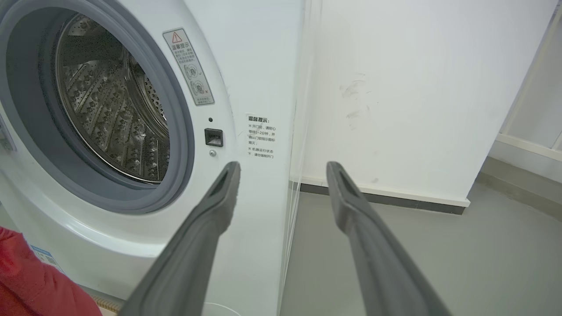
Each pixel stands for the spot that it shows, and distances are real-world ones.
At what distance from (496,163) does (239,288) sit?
5.020 ft

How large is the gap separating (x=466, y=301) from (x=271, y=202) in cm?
67.6

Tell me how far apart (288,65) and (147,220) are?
0.36 m

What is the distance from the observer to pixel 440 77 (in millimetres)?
688

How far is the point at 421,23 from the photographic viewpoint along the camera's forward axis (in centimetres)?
64.1

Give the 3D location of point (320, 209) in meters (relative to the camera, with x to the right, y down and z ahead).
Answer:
(0.169, 0.219, 0.892)

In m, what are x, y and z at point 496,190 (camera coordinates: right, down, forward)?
(1.081, 0.174, 1.035)

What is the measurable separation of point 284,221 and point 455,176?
841 mm

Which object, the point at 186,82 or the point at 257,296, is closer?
the point at 186,82

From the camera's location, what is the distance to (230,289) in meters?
0.39

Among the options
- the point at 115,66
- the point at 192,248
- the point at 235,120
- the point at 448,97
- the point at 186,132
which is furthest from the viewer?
the point at 448,97

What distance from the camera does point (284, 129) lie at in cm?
23.1

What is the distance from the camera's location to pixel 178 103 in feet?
0.86

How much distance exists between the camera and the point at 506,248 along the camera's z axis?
717 millimetres

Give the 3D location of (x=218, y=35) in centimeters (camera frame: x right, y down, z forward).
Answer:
(-5.7, -11.3, 20.2)

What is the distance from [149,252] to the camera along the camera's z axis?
39.1 centimetres

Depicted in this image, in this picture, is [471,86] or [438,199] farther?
[438,199]

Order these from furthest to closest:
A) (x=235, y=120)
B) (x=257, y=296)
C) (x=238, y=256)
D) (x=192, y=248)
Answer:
(x=257, y=296)
(x=238, y=256)
(x=235, y=120)
(x=192, y=248)

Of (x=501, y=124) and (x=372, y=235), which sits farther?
(x=501, y=124)

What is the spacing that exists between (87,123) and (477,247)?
126.1 cm

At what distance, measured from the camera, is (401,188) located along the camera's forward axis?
880 millimetres

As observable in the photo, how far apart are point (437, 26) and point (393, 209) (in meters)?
0.67

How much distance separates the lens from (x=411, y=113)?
2.477 feet
